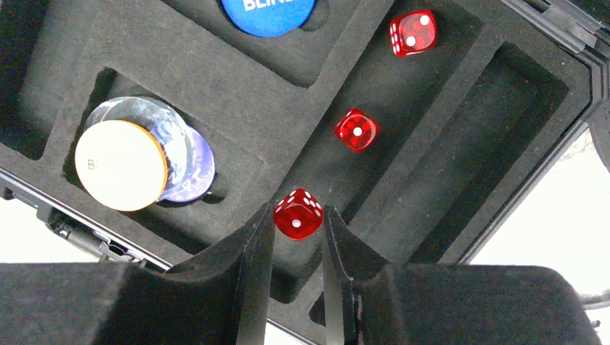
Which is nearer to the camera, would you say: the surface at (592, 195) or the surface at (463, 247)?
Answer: the surface at (463, 247)
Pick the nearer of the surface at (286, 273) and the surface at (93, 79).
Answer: the surface at (93, 79)
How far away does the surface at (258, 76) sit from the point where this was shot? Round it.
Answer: 15 centimetres
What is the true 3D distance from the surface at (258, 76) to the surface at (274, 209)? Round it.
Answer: 6 centimetres
